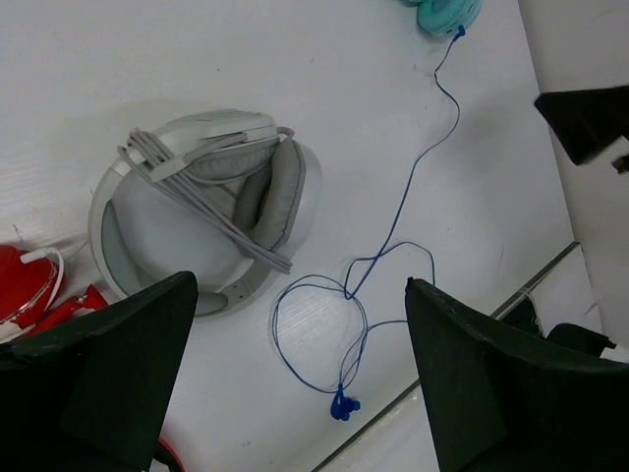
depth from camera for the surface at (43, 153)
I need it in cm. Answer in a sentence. The estimated depth of the surface at (43, 153) from the camera is 32.3 centimeters.
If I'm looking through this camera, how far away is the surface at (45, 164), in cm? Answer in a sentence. Looking through the camera, the surface at (45, 164) is about 32.4 centimeters away.
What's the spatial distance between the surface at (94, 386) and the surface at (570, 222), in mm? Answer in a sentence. The 3D distance between the surface at (94, 386) and the surface at (570, 222) comes to 858 millimeters.
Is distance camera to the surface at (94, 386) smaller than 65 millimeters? nope
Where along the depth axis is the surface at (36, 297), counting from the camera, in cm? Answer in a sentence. The surface at (36, 297) has a depth from the camera of 26.7 centimeters.
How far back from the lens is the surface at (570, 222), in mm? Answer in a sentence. The surface at (570, 222) sits 743 millimeters from the camera.
